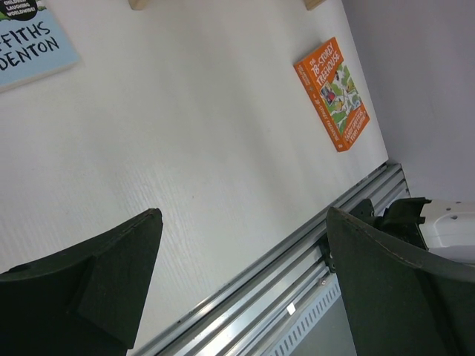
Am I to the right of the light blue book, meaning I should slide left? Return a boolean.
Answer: true
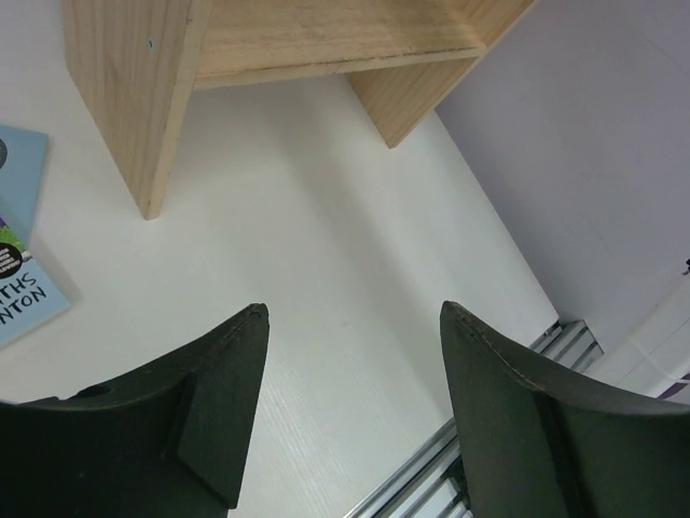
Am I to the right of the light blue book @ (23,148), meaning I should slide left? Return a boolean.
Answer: true
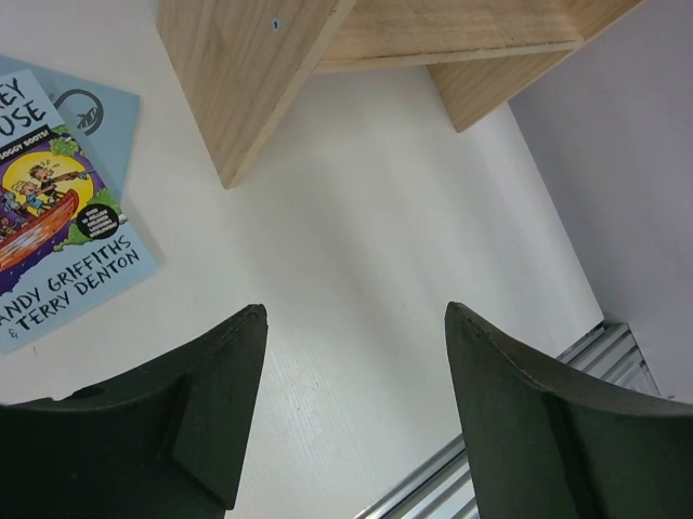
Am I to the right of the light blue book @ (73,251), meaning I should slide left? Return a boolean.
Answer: true
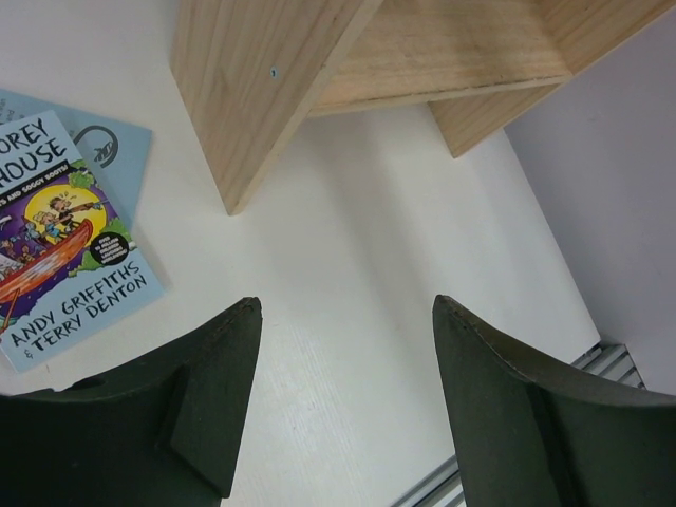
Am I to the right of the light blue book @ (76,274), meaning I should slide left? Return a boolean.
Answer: true
